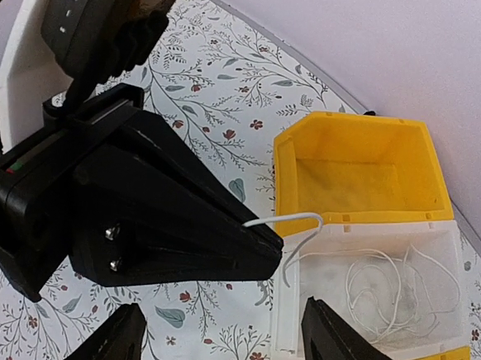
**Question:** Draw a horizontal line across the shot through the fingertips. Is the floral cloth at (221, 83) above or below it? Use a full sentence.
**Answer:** The floral cloth at (221, 83) appears above the fingertips in the shot.

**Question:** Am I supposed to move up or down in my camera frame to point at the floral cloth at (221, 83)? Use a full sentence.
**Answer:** As shown by the wrist cam, the gripper reaches the floral cloth at (221, 83) in aim by moving up.

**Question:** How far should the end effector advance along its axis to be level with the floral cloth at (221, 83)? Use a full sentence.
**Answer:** Along where the gripper points, the separation between its tips and the floral cloth at (221, 83) is 37.6 centimeters.

